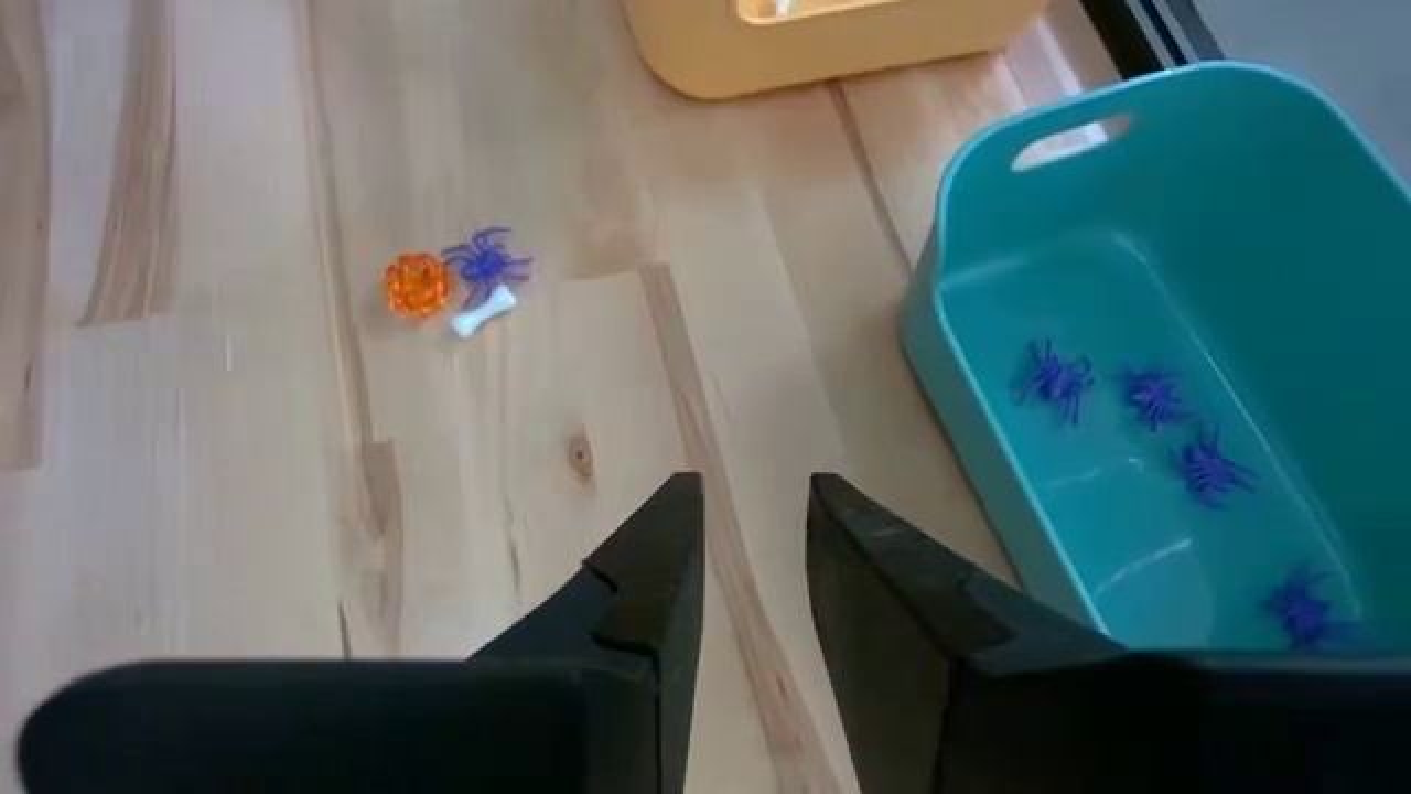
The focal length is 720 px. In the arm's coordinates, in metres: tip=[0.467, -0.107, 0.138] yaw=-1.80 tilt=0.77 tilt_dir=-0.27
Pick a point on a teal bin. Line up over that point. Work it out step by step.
Teal bin: at (1147, 376)
Spot straight below the gripper: (711, 611)
Error right in the picture ~ 0.167 m
Error up in the picture ~ 0.087 m
Picture right, in the arm's axes = (cos(yaw), sin(yaw)) = (cos(-1.80), sin(-1.80)) = (-0.227, -0.974)
Picture up, in the arm's axes = (-sin(yaw), cos(yaw)) = (0.974, -0.227)
Move = error right * picture right + error up * picture up = 0.167 * (-0.227, -0.974) + 0.087 * (0.974, -0.227) = (0.047, -0.182) m
Target = tip + move = (0.467, -0.107) + (0.047, -0.182) = (0.514, -0.289) m
Distance to move = sqrt(0.047**2 + (-0.182)**2) = 0.188 m
Already lined up (within 0.02 m)? 0.188 >= 0.02, so no
